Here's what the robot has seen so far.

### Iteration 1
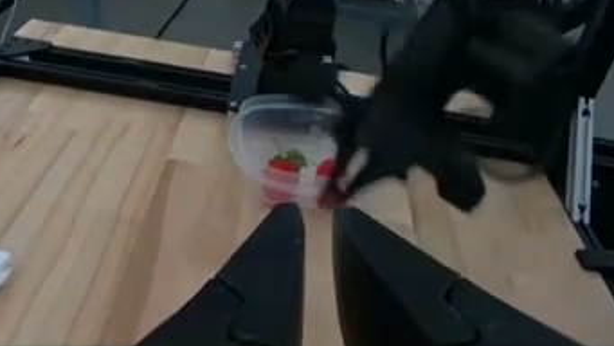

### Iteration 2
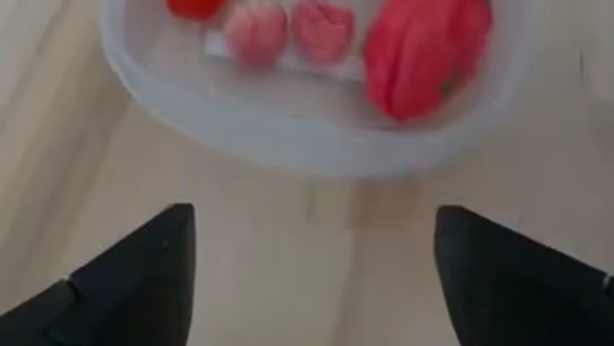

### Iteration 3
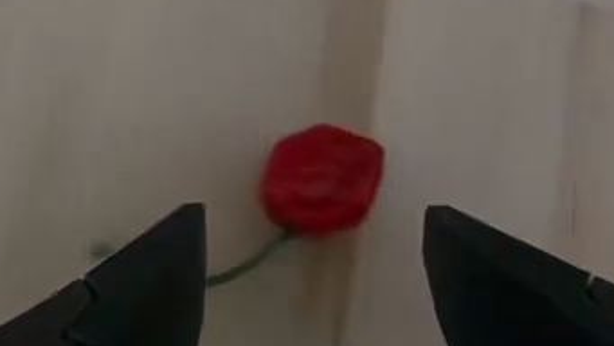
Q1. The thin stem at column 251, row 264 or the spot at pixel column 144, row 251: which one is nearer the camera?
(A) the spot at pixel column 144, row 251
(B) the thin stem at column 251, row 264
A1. A

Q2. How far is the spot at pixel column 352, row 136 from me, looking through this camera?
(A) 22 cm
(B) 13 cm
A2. B

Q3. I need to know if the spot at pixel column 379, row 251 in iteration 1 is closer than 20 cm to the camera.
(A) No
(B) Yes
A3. B

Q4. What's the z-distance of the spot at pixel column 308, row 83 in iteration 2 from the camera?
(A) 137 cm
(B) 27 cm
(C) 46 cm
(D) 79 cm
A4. B

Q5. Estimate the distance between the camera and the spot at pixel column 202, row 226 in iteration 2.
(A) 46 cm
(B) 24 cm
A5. B

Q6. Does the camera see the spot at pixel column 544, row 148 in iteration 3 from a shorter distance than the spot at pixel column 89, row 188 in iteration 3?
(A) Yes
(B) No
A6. B

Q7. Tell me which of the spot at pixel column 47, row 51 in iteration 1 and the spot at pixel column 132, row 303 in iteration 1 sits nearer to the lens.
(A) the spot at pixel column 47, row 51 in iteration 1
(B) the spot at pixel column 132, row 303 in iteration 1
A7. B

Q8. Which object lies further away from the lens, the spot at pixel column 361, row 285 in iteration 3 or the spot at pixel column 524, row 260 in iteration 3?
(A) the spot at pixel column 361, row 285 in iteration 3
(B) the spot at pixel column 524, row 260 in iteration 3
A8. A

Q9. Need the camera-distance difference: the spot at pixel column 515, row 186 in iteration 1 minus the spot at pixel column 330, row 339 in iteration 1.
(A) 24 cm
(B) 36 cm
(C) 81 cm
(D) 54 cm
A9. A

